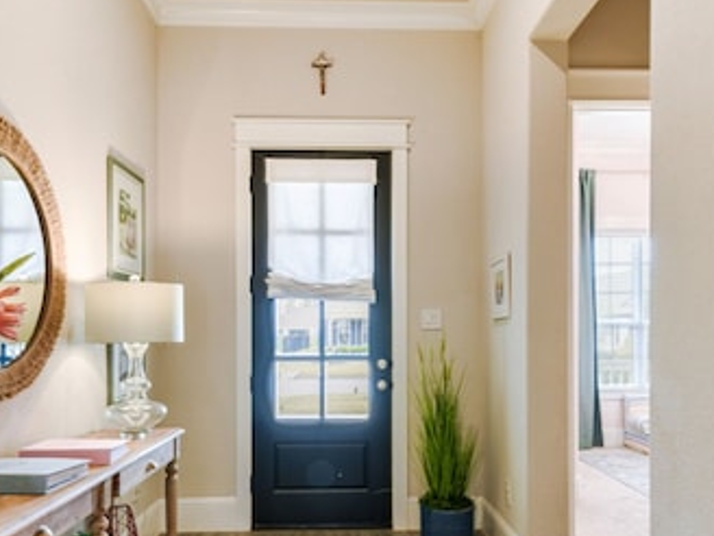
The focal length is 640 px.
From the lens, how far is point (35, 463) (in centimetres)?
177

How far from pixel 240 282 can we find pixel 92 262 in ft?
3.42

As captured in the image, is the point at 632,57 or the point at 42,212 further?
the point at 632,57

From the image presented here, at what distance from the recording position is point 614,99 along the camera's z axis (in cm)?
323

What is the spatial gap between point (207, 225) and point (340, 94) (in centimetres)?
109

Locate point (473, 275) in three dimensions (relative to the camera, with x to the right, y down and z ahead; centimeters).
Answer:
(70, 6, 384)

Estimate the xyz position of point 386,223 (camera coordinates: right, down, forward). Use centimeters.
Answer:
(18, -25, 385)

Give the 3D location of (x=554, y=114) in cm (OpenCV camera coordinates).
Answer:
(88, -67, 295)

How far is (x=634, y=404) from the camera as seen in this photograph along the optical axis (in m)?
6.31

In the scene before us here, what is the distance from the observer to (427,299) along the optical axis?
3.80m

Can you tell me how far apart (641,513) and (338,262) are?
253 centimetres

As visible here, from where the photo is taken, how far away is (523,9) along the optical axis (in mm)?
3074

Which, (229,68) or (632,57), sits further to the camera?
(229,68)

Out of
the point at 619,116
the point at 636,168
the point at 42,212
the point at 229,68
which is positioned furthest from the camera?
the point at 636,168

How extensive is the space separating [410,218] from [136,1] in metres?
1.86

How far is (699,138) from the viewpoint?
5.18ft

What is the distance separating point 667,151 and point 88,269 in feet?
7.43

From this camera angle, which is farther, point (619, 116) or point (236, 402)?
point (619, 116)

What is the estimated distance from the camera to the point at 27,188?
2.24m

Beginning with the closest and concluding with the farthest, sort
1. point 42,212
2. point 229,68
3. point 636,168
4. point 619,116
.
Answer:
point 42,212
point 229,68
point 619,116
point 636,168

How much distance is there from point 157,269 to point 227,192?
1.97 ft

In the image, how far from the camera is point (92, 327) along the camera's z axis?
101 inches

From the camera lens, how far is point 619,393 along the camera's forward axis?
6.43m
